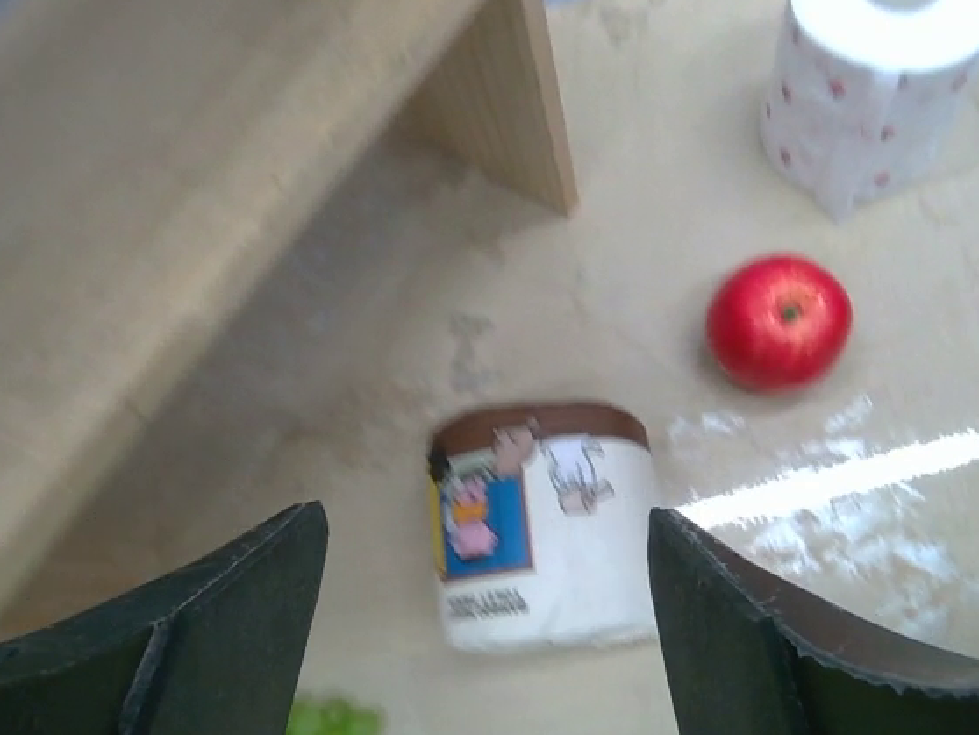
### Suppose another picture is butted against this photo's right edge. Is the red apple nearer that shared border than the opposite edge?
yes

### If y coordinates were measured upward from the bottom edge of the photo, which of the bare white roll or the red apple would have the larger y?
the bare white roll

